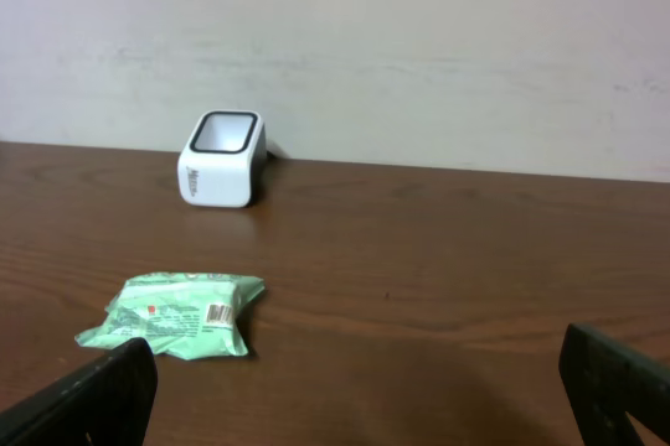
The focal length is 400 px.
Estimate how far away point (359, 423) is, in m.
0.261
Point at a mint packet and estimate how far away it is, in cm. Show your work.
Position in the image: (176, 309)
Edges: (168, 353), (171, 272)
Size in pixels = sqrt((171 - 168)**2 + (353 - 272)**2) = 81 px
Physical size ~ 6.5 cm
Depth = focal length * physical size / size in pixels = 400 * 6.5 / 81 = 32.1 cm
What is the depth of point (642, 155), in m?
0.579
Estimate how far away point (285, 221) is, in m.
0.477
